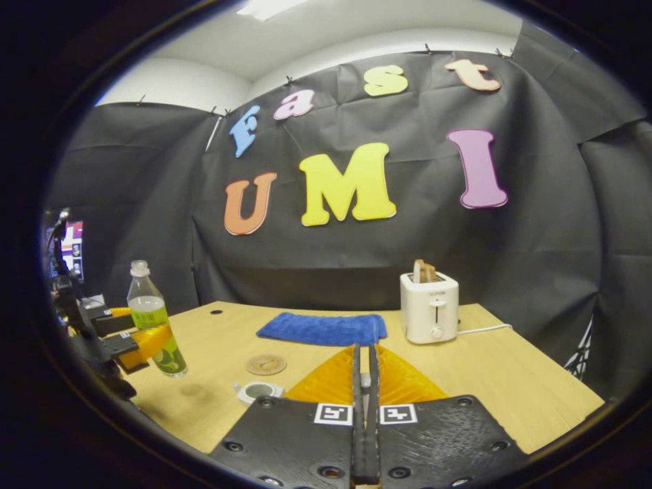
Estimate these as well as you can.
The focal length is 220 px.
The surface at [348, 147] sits 77.1 centimeters from the camera.
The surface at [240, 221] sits 101.3 centimeters from the camera.
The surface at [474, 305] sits 60.6 centimeters from the camera.
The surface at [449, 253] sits 61.5 centimeters from the camera.
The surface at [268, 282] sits 93.7 centimeters from the camera.
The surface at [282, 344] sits 53.7 centimeters from the camera.
